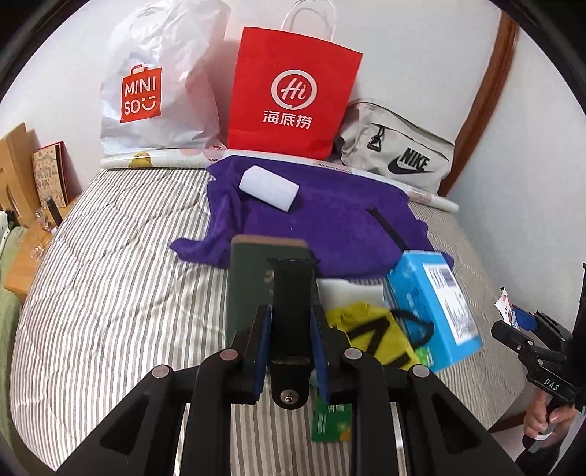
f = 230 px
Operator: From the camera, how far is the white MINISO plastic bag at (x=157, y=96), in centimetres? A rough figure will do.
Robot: 25 centimetres.
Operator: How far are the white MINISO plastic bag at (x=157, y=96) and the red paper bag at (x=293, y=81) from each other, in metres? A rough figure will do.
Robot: 0.24 metres.
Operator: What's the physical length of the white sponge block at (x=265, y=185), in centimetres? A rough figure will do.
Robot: 8 centimetres.
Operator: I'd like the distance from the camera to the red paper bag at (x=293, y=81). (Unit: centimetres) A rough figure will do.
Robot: 32 centimetres.
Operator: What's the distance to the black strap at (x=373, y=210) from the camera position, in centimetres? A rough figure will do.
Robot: 40 centimetres.
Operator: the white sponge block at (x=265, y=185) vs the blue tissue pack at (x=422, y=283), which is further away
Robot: The white sponge block.
